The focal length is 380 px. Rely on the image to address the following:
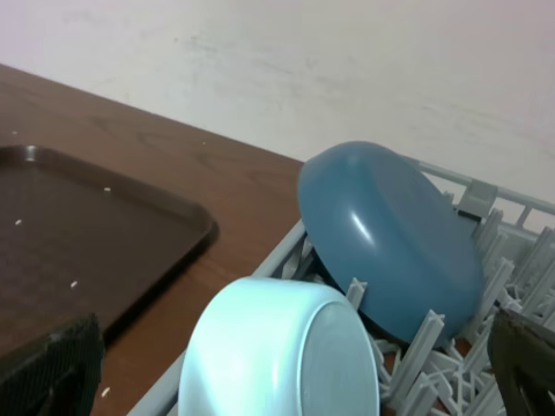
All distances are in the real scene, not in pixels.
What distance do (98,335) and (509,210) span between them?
47.8 cm

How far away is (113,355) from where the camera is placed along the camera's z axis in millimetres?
277

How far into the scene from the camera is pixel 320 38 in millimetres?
554

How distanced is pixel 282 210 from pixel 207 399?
356 millimetres

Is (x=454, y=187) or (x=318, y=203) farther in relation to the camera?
(x=454, y=187)

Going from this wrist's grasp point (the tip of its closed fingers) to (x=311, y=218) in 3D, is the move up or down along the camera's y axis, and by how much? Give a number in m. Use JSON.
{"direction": "up", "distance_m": 0.026}

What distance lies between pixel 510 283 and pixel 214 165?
421 millimetres

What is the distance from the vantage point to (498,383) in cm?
9.2

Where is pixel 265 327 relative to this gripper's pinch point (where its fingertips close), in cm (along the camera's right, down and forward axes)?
(-1.0, 1.8, 7.0)

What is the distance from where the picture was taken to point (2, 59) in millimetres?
808

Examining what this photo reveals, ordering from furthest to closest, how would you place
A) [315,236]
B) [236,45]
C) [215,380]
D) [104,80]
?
[104,80] > [236,45] > [315,236] > [215,380]

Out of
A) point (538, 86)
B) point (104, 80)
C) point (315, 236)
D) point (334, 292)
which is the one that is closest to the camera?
point (334, 292)

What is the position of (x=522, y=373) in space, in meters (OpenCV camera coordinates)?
(0.056, 0.038, 0.083)

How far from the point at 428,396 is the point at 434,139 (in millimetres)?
399

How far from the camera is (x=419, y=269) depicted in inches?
10.17

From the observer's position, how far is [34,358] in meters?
0.072

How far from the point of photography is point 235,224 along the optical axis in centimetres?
45.1

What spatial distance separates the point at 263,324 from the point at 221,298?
29 millimetres

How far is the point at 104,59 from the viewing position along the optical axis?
28.05 inches

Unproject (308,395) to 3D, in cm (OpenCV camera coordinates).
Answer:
(1.3, 7.8, 15.4)

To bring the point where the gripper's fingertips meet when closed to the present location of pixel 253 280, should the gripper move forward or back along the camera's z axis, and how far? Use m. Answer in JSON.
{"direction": "forward", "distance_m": 0.109}

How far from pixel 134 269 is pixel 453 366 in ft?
0.952

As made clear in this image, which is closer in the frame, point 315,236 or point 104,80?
point 315,236

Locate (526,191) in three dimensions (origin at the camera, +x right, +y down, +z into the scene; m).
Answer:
(0.367, -0.025, 0.529)

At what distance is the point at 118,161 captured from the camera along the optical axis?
1.750ft

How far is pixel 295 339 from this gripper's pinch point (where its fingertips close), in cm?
6.9

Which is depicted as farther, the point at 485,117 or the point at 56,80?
the point at 56,80
